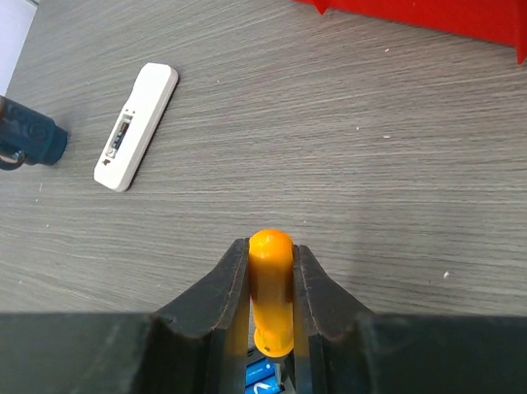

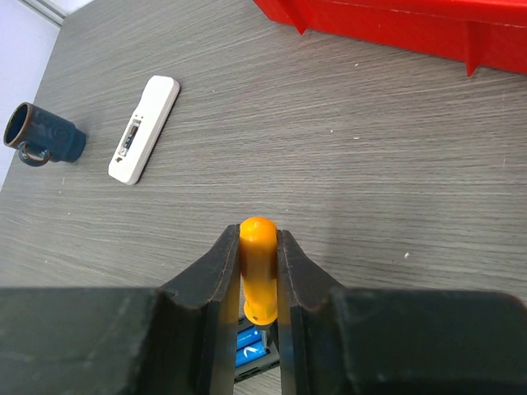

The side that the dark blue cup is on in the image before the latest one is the left.
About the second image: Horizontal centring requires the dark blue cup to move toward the right.
